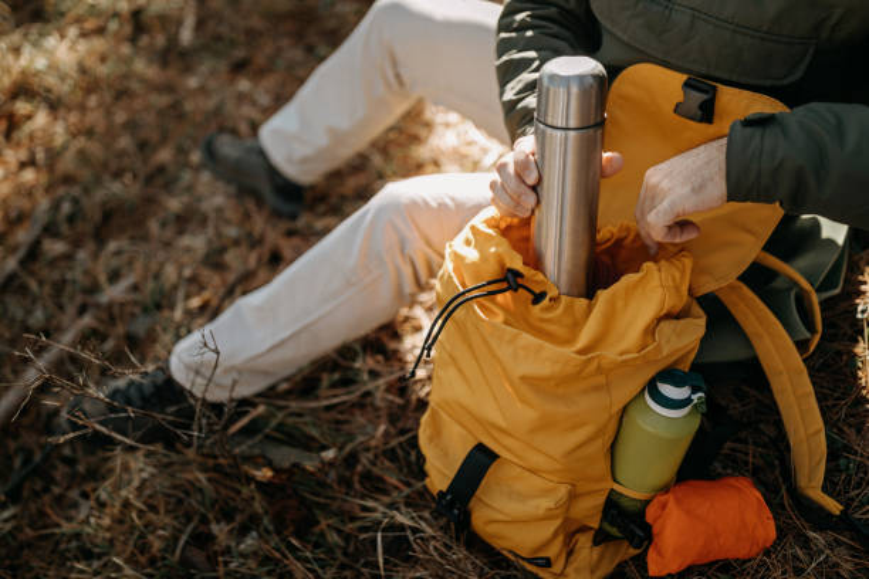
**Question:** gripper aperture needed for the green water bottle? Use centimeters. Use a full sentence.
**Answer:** The real width of the green water bottle is roughly 7.8 cm.

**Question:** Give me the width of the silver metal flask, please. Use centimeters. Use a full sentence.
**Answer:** The silver metal flask has a width of 6.1 cm.

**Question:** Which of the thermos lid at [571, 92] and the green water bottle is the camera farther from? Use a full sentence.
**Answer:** Of the two, the thermos lid at [571, 92] and the green water bottle, the farther is the green water bottle.

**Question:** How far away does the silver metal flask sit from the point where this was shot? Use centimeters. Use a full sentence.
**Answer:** The depth of the silver metal flask is 89.2 cm.

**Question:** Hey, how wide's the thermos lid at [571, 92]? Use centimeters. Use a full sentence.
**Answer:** The true width of the thermos lid at [571, 92] is 6.9 cm.

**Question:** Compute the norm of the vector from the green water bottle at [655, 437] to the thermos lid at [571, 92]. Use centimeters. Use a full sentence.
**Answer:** As the crow flies, the green water bottle at [655, 437] to the thermos lid at [571, 92] is 39.2 cm.

